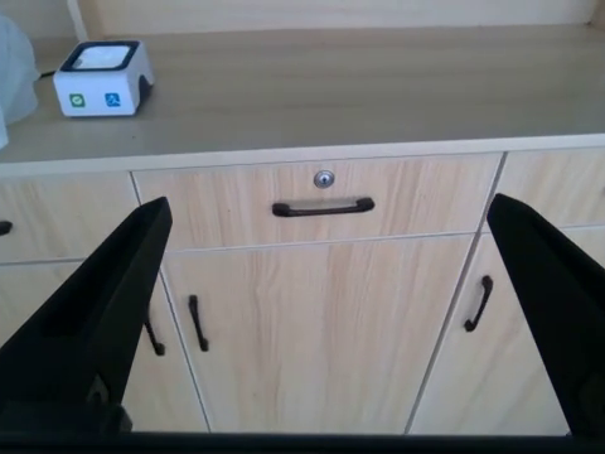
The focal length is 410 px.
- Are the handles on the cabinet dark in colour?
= Yes, the cabinet handles are dark.
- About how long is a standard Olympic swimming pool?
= 50 metres
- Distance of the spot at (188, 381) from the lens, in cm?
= 71.3
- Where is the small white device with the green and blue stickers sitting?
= On the countertop, at the left
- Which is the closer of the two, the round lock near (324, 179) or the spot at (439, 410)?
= round lock near (324, 179)
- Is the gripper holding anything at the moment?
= No, its black fingers are open and there is nothing between them.
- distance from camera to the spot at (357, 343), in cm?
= 67.1
